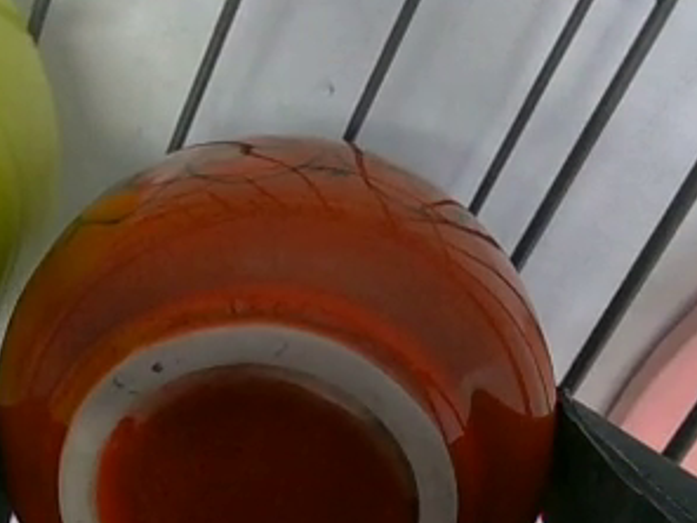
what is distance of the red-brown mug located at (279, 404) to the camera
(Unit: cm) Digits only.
11
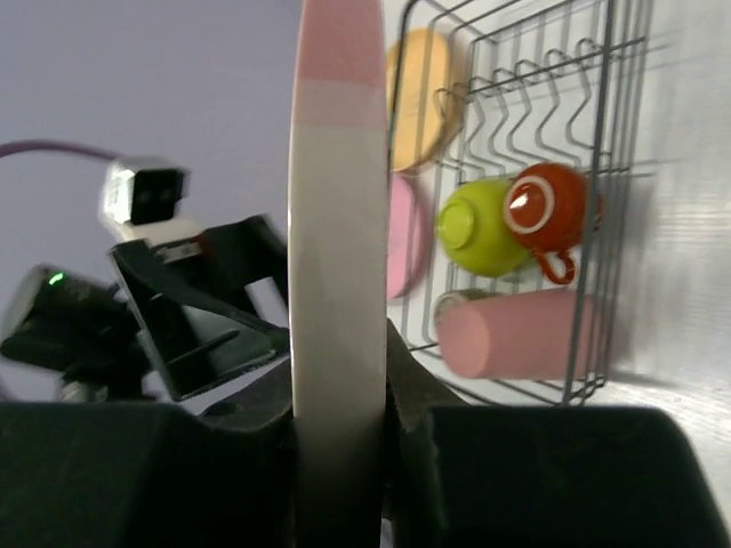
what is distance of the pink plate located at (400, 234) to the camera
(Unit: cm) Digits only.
67
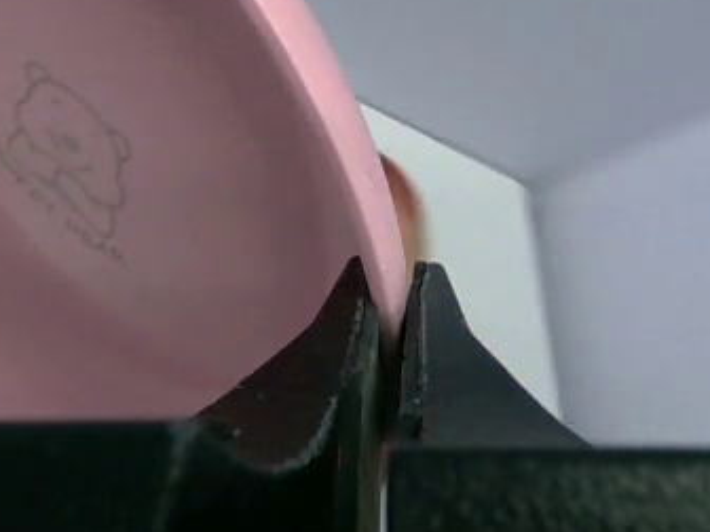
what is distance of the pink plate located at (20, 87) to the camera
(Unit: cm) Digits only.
18
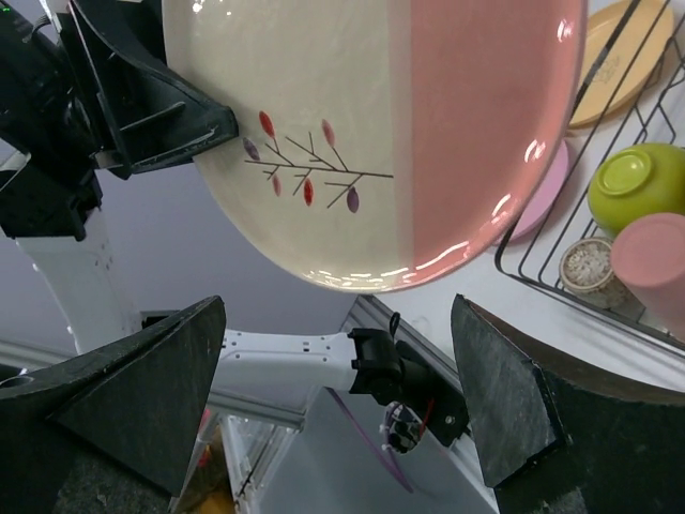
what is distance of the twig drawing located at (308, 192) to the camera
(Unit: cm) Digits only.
20
